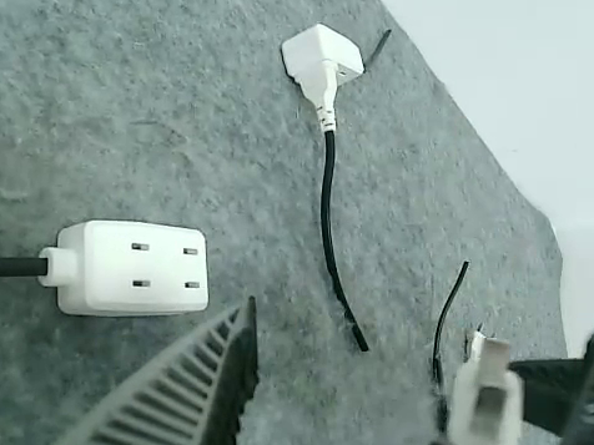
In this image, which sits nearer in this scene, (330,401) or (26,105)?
(26,105)

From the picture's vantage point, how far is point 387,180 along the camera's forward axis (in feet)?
1.303

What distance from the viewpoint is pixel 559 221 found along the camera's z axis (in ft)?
2.399

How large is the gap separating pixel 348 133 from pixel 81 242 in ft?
0.752

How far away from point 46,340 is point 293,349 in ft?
0.394

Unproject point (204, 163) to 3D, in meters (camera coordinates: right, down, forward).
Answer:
(-0.041, -0.026, 0.248)

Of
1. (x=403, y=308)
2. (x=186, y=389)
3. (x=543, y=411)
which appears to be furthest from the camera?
(x=403, y=308)

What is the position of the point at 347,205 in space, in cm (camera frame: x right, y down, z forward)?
(3.1, -1.1, 34.3)

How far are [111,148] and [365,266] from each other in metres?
0.179

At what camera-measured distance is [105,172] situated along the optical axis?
203 mm

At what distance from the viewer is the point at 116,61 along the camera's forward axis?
0.730 ft

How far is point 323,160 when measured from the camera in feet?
1.093

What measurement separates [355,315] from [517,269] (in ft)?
1.145

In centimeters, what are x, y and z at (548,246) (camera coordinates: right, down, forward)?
(32.7, 3.1, 72.3)

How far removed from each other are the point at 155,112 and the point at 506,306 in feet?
1.376

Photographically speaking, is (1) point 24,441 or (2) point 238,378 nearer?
(2) point 238,378

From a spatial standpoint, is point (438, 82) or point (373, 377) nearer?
point (373, 377)

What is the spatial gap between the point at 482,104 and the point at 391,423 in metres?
0.367

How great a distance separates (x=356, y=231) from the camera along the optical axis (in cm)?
34.3

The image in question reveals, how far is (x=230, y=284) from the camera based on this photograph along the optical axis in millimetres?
240

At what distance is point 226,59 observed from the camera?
28.1 centimetres

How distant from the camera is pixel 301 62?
12.48 inches

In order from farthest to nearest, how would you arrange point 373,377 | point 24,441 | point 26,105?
1. point 373,377
2. point 26,105
3. point 24,441
